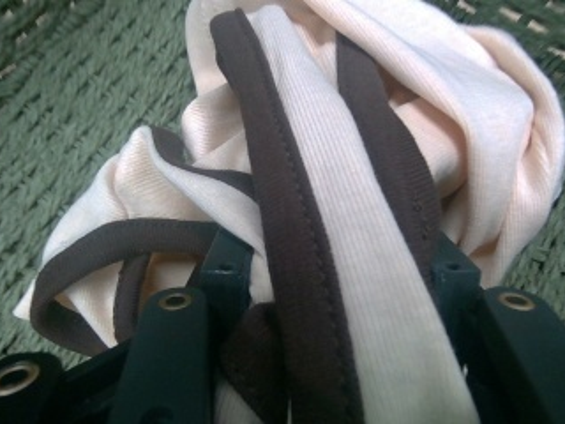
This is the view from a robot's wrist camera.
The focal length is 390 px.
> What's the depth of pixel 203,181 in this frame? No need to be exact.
Approximately 9 centimetres.
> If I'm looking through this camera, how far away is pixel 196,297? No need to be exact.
Depth: 7 centimetres.
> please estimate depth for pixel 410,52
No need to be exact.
8 centimetres, roughly.
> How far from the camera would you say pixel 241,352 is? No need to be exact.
It's 6 centimetres away.
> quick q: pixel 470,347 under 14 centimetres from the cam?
yes
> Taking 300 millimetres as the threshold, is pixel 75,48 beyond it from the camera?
no
